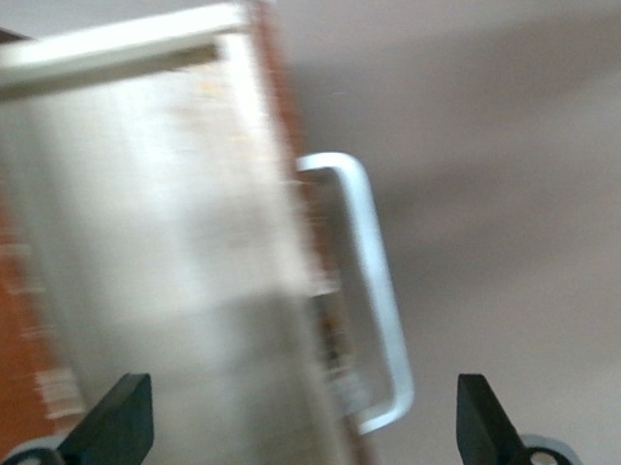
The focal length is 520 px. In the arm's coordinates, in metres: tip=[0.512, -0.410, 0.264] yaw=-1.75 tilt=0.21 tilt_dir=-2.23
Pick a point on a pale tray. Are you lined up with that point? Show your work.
Pale tray: pixel (146, 264)
Where the gripper would land: (274, 256)
Error right in the image ~ -0.072 m
Error up in the image ~ -0.003 m
Image right, in the arm's axes = (cos(yaw), sin(yaw)) = (cos(-1.75), sin(-1.75)) = (-0.178, -0.984)
Image up, in the arm's axes = (-sin(yaw), cos(yaw)) = (0.984, -0.178)
Move = error right * image right + error up * image up = -0.072 * (-0.178, -0.984) + (-0.003) * (0.984, -0.178) = (0.010, 0.071) m
Target = tip + move = (0.512, -0.410) + (0.010, 0.071) = (0.522, -0.339) m
Length of the move = sqrt(0.010**2 + 0.071**2) = 0.072 m
Lined up (within 0.02 m)? 0.072 >= 0.02, so no
